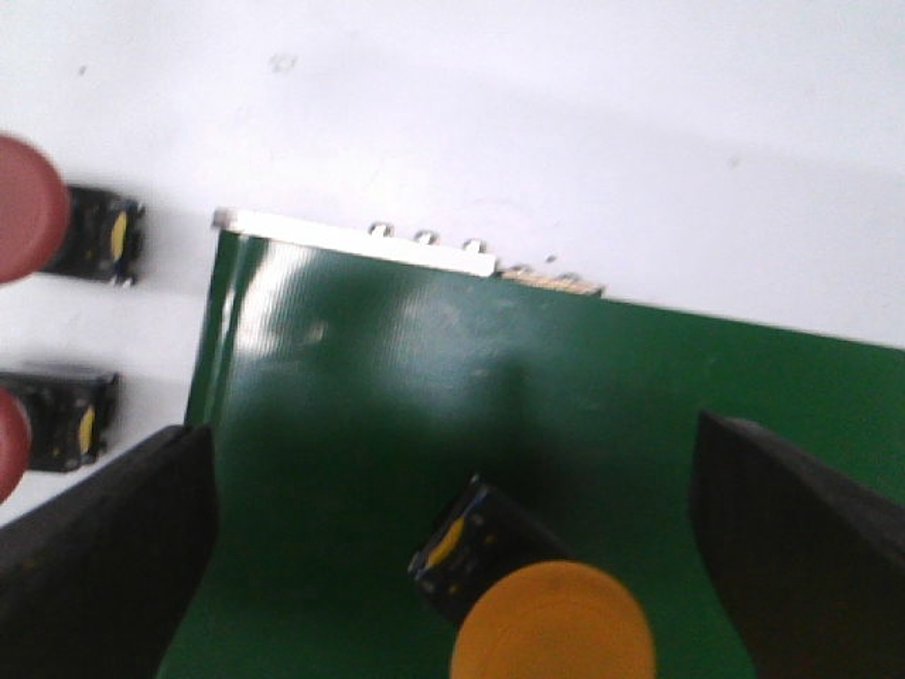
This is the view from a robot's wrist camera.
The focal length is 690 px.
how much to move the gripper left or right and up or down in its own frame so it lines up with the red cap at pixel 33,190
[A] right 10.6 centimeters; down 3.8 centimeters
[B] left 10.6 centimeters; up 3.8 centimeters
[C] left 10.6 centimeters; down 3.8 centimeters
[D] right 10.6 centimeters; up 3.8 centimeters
B
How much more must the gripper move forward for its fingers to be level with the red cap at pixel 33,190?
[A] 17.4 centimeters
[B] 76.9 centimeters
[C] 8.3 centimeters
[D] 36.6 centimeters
C
